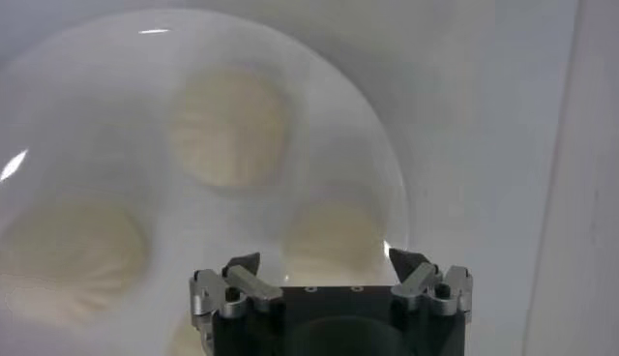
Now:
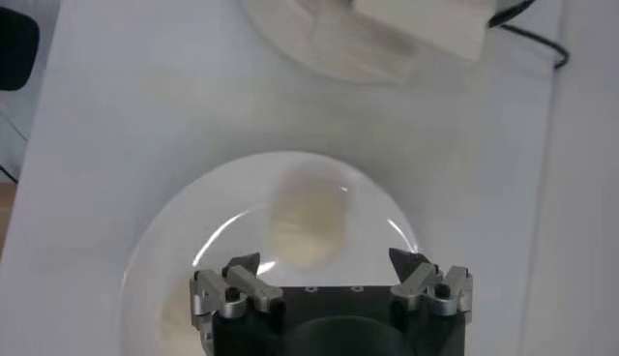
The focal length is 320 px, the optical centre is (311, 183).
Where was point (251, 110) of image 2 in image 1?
out of view
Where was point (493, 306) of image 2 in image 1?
[499, 244]
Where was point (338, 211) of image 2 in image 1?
[280, 108]
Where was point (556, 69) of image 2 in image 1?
out of view
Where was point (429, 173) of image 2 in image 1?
[414, 63]
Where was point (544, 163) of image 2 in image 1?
[571, 57]
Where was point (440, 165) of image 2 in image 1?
[429, 53]
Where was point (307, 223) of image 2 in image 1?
[233, 126]
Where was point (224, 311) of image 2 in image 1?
on the gripper
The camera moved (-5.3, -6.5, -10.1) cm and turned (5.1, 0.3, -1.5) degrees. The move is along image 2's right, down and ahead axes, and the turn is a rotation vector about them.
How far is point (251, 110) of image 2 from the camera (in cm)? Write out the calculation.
In image 1: out of view, so can't triangulate
Depth by eye ≈ 33.2 cm
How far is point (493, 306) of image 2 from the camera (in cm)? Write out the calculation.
In image 1: (499, 244)
Lens distortion: small
With the camera's turn undone = (499, 244) rotated by (-5.1, -0.3, 1.5) degrees = (499, 279)
Disparity in y = 279 - 306 = -27 px
Pixels from centre = 279 - 183 = 96 px
Depth = (focal length × move down - pixels from centre × move ahead) / disparity = (320 × (-6.5) - 96 × (-10.1)) / (-27) = (-2080 - (-969.6)) / (-27) = -1110.4 / (-27) = 41.1 cm
